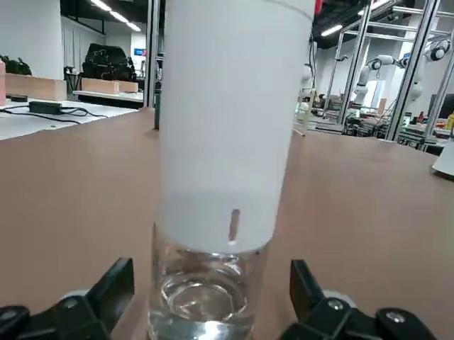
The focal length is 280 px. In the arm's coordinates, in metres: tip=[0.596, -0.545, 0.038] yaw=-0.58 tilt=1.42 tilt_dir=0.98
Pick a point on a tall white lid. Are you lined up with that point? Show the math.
Tall white lid: at (230, 106)
Going straight down, the gripper lands at: (207, 321)
Gap right in the image ≈ -0.001 m
Gap up in the image ≈ -0.032 m, ignoring height (the point only appears above the landing spot because of the viewpoint)
Image right, in the arm's axes = (cos(yaw), sin(yaw)) = (cos(-0.58), sin(-0.58)) = (0.836, -0.548)
Image up, in the arm's axes = (-sin(yaw), cos(yaw)) = (0.548, 0.836)
Move = gap right × image right + gap up × image up = -0.001 × (0.836, -0.548) + (-0.032) × (0.548, 0.836) = (-0.018, -0.026) m
New position = tip + move = (0.596, -0.545) + (-0.018, -0.026) = (0.578, -0.571) m
Distance to move = √((-0.018)² + (-0.026)²) = 0.032 m
Lined up (within 0.02 m)? 0.032 ≥ 0.02, so no
